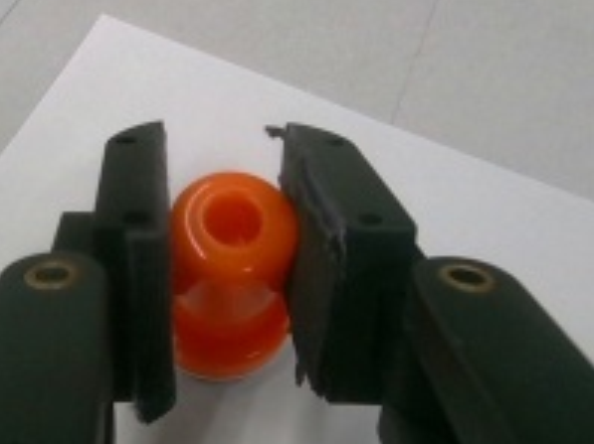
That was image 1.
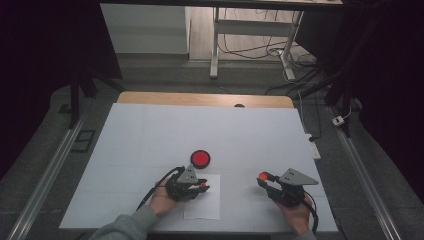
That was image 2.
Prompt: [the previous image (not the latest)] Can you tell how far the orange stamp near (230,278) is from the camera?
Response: 93 millimeters

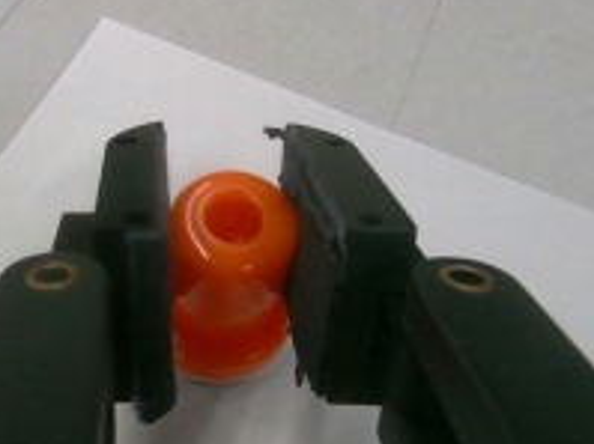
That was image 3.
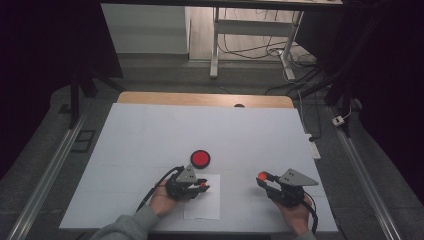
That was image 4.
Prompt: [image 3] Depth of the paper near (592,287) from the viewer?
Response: 135 millimeters

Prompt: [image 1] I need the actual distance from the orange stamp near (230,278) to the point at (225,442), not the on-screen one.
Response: 30 millimeters

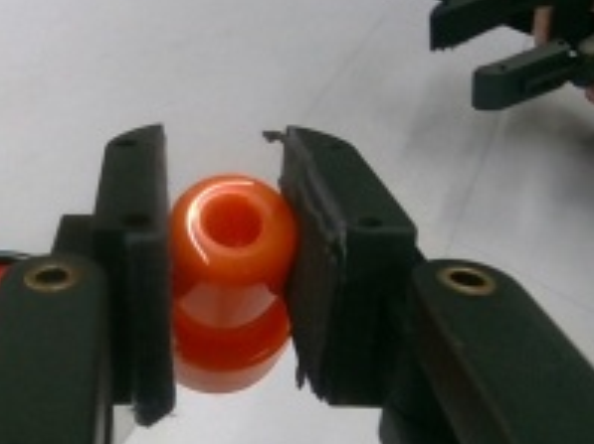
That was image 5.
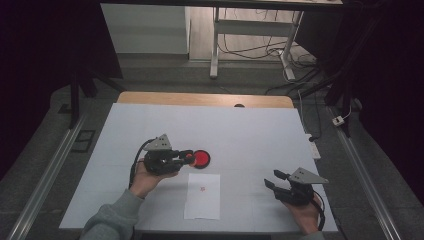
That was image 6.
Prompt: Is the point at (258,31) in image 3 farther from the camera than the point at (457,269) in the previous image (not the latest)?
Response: Yes

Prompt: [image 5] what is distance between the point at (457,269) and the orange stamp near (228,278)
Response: 33 millimeters

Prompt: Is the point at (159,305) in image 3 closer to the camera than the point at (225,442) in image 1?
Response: Yes

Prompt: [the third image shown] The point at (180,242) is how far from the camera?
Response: 93 millimeters

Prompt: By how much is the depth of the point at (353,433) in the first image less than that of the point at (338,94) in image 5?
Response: 270 millimeters

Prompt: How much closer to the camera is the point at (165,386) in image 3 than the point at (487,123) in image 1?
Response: 71 millimeters

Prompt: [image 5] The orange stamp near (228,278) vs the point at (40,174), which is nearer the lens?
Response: The orange stamp near (228,278)

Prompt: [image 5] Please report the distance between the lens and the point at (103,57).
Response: 337 millimeters

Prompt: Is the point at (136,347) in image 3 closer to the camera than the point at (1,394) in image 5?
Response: No

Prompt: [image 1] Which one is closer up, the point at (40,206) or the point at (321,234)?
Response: The point at (321,234)

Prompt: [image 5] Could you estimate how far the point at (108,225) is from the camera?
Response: 79 millimeters

